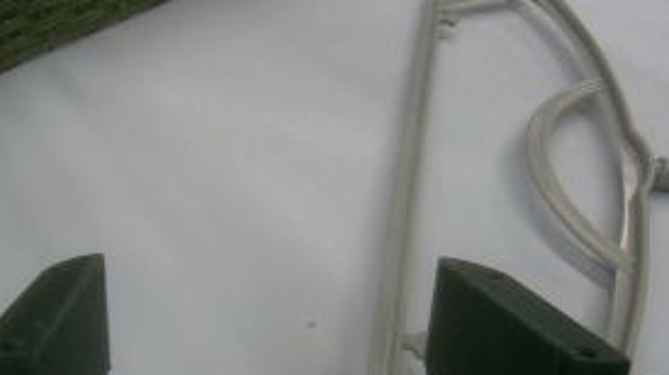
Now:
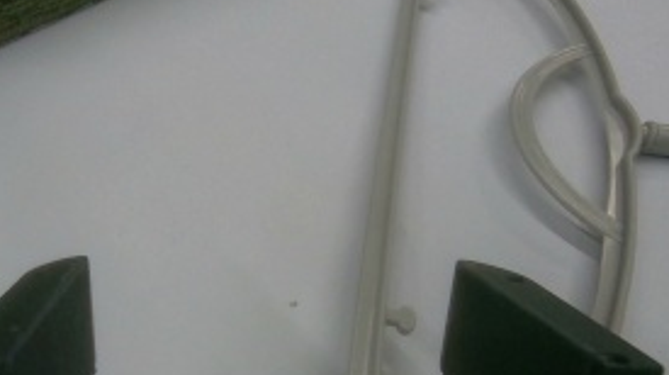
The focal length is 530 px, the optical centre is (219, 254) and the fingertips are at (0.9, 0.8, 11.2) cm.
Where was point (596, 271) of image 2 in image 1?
[609, 303]
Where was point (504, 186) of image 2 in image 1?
[520, 216]
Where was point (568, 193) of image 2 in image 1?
[581, 224]
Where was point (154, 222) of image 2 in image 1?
[173, 237]
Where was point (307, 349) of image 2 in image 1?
[325, 370]
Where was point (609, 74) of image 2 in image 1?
[623, 108]
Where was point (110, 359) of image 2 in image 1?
[126, 369]
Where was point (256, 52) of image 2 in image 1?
[277, 74]
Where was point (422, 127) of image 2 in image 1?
[439, 155]
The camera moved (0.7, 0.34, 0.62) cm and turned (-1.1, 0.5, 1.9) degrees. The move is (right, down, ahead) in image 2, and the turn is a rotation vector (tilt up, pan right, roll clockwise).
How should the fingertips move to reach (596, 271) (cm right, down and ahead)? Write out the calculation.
In image 1: (609, 303)
Lens distortion: small
Without the rotation = (609, 303) rotated by (1.1, -0.5, -1.9) degrees = (603, 280)
Parallax in y = 280 - 271 = 9 px, too small to triangulate
Depth ~ 19.6 cm
Right of the camera ~ 14.1 cm
Down from the camera ~ 0.6 cm
From the fingertips = (right, down, depth) - fingertips = (14.1, 0.6, 19.6) - (0.9, 0.8, 11.2) = (13.2, -0.2, 8.4) cm
Would the fingertips close on that exact spot? no
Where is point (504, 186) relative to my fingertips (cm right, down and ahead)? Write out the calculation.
In image 1: (520, 216)
Lens distortion: small
Without the rotation = (520, 216) rotated by (1.1, -0.5, -1.9) degrees = (513, 196)
Parallax in y = 196 - 186 = 10 px
Pixels from centre = 196 - 254 = -58 px
Depth = (focal length * move down - pixels from centre * move ahead) / parallax = (530 * 0.34 - (-58) * 0.62) / 10 = (180.2 - (-35.96)) / 10 = 216.16 / 10 = 21.6 cm
Right of the camera = (x - centre x) * depth / focal length = (504 - 219) * 21.6 / 530 = 11.6 cm
Down from the camera = (y - centre y) * depth / focal length = (186 - 254) * 21.6 / 530 = -2.8 cm
From the fingertips = (right, down, depth) - fingertips = (11.6, -2.8, 21.6) - (0.9, 0.8, 11.2) = (10.7, -3.6, 10.4) cm
Would the fingertips close on that exact spot? no
